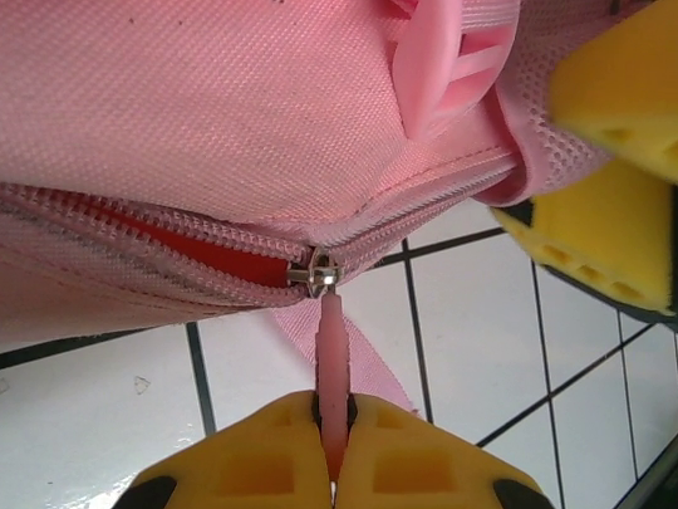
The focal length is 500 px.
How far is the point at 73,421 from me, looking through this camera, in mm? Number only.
133
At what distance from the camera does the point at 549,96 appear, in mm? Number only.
106
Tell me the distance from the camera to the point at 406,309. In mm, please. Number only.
216
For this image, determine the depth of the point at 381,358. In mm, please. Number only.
206
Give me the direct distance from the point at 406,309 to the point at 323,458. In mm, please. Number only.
150
